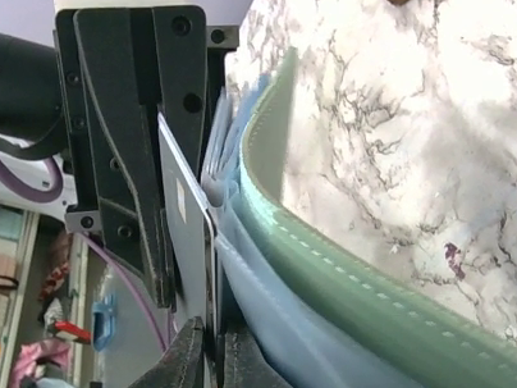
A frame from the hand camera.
[request] How far am I from the green cover at pixel (480, 374), measured at the fingertips?
[reply] 0.077 metres
